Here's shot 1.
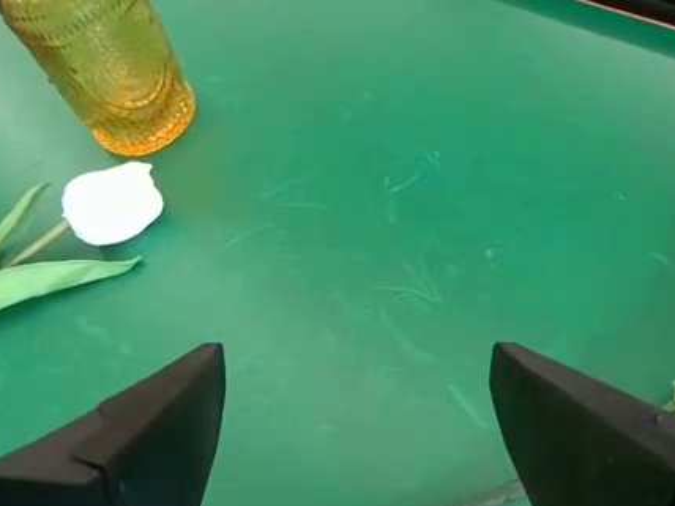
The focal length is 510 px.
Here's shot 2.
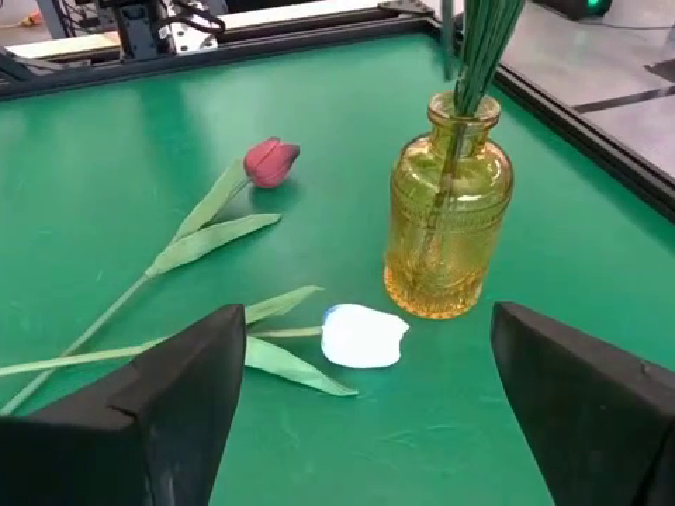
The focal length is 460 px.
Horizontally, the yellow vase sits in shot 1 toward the left.
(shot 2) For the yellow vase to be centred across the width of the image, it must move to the left.
